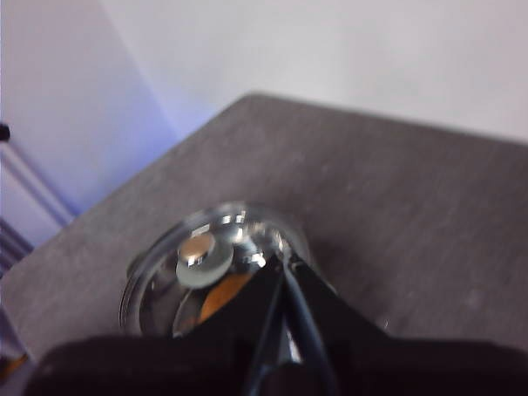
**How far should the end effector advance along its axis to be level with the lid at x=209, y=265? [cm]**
25.8

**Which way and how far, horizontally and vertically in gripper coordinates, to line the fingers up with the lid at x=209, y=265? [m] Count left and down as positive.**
+0.084, +0.168

